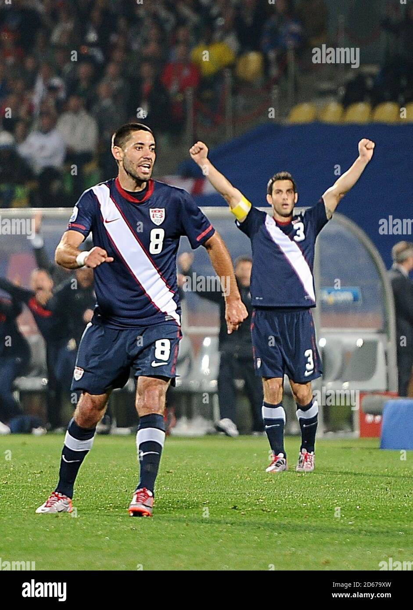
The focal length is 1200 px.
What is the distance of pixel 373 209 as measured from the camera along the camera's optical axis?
13.4 meters

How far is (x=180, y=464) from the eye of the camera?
871cm

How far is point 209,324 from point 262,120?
5.31m

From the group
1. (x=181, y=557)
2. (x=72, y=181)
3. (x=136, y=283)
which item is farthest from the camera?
(x=72, y=181)

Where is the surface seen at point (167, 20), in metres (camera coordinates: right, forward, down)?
(-0.58, 18.03, -4.28)

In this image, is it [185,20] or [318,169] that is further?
[185,20]

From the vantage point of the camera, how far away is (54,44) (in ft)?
59.8

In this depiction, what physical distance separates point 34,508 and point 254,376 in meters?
6.05

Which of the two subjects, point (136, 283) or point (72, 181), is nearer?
point (136, 283)

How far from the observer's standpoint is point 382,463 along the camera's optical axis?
8938 mm

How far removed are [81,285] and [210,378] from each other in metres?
1.62

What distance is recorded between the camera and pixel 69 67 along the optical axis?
17.8 m

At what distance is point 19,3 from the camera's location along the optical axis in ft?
61.3

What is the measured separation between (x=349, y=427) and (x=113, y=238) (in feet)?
21.6

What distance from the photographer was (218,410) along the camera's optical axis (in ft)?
39.1

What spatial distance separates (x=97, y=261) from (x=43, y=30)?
14.0 m

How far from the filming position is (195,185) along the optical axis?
13617 mm

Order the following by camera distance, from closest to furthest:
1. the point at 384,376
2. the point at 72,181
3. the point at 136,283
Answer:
the point at 136,283, the point at 384,376, the point at 72,181

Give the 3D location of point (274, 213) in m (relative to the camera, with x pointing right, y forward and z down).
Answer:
(0.46, 8.12, -0.62)

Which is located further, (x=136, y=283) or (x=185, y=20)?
(x=185, y=20)

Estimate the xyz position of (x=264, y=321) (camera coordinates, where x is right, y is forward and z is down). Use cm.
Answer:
(39, 811, 11)

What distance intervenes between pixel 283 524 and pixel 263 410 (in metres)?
2.65

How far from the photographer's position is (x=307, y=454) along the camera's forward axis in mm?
8148
